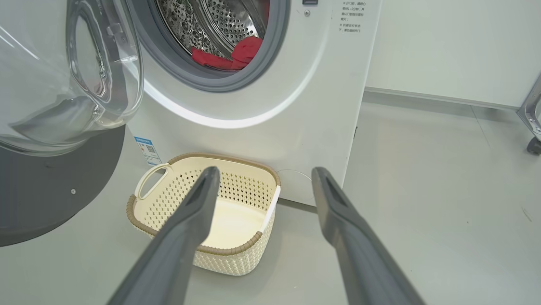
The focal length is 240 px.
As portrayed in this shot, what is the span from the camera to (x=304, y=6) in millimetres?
318

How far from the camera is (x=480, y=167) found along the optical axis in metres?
0.676

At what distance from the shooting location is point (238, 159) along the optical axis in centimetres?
51.9

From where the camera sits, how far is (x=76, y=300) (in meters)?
0.415

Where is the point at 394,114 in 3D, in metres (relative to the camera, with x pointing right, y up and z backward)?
(0.454, 0.141, -0.890)

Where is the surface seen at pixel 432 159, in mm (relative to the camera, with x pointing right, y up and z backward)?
(470, -22, -707)

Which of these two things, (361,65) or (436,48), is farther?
(436,48)

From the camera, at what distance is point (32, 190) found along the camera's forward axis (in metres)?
0.225

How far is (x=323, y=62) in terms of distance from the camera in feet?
1.118

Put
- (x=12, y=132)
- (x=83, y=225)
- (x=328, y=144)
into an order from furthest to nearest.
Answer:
(x=83, y=225)
(x=328, y=144)
(x=12, y=132)

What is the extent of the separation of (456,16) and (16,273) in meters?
1.293

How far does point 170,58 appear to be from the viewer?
454mm

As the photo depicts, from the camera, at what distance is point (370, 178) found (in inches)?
25.71

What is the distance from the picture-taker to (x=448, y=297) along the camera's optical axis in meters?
0.426

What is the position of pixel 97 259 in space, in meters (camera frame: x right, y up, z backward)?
(-0.371, -0.231, -0.477)

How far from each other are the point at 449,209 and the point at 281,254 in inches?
16.39

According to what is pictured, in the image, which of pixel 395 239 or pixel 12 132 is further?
pixel 395 239

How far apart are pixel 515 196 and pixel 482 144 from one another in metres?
0.213

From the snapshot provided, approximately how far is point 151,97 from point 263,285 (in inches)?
17.49

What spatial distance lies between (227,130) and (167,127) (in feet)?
0.533

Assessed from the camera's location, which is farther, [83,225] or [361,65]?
[83,225]

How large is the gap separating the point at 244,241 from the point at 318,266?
159 millimetres

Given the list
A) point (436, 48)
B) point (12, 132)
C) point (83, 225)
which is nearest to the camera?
point (12, 132)
